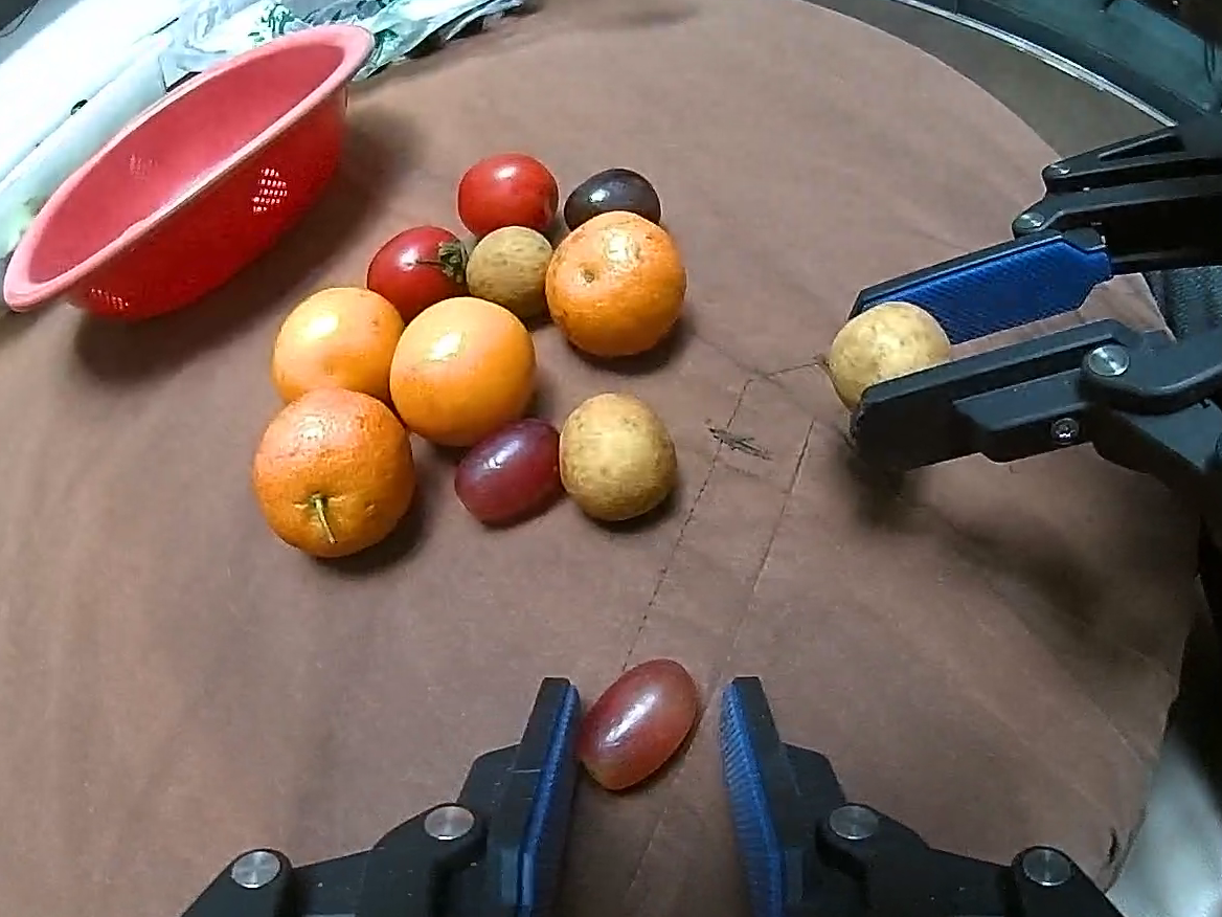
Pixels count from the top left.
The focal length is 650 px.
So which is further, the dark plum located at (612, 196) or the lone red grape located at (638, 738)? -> My answer is the dark plum.
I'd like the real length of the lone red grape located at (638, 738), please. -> Somewhere around 31 millimetres.
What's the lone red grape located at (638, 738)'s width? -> I'd estimate 21 millimetres.
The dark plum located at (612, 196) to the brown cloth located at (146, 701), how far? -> It comes to 224 millimetres.
